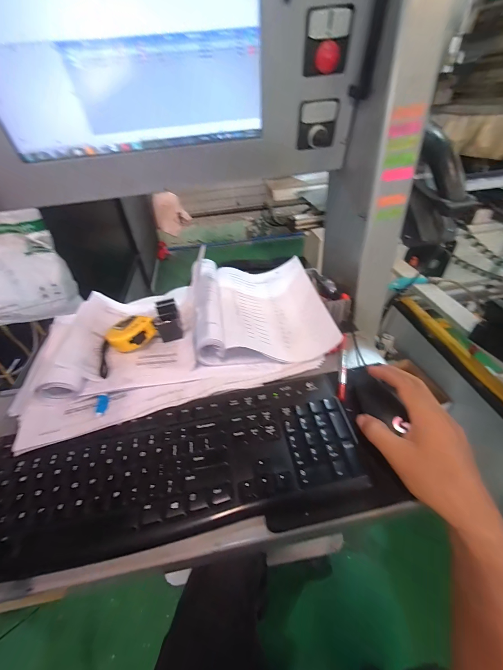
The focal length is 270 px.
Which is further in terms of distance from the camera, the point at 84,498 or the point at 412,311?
the point at 412,311

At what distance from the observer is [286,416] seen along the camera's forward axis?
34.1cm

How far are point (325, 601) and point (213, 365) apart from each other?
3.925ft

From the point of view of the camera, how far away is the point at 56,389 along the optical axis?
0.37 m

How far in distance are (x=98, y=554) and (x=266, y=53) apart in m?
0.60

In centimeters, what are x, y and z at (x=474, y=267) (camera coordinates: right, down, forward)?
(157.1, -47.7, 191.6)

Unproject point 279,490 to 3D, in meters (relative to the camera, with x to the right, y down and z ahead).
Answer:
(0.030, 0.165, 0.287)

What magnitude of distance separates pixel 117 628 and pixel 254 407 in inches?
50.93

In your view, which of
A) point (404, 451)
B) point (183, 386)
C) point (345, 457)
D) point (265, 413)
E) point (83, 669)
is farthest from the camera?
point (83, 669)

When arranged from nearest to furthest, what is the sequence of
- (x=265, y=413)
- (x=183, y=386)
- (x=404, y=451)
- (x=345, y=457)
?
(x=404, y=451), (x=345, y=457), (x=265, y=413), (x=183, y=386)

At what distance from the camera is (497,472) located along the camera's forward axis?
933 mm

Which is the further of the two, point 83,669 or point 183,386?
point 83,669

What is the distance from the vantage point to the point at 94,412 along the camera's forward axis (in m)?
0.36

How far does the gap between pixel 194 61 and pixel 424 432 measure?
0.51 meters

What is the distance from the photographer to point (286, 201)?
224.7 centimetres

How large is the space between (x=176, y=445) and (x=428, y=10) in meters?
0.57

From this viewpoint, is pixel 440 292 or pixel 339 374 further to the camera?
pixel 440 292

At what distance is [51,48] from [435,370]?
4.980 ft

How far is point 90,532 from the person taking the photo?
27.4cm

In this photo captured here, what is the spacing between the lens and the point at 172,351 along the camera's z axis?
43.6 cm

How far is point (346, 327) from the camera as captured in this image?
49.8cm

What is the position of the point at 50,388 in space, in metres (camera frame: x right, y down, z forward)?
(-0.268, 0.071, 0.362)

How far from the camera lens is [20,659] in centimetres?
97.8
